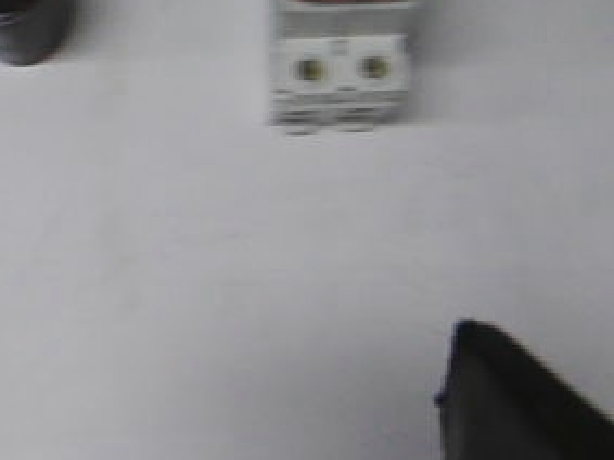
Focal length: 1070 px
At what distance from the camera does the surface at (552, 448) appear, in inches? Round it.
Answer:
4 inches
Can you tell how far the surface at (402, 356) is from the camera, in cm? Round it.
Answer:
33 centimetres
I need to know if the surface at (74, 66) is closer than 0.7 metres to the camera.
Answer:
Yes
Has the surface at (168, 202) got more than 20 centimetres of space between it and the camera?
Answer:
Yes
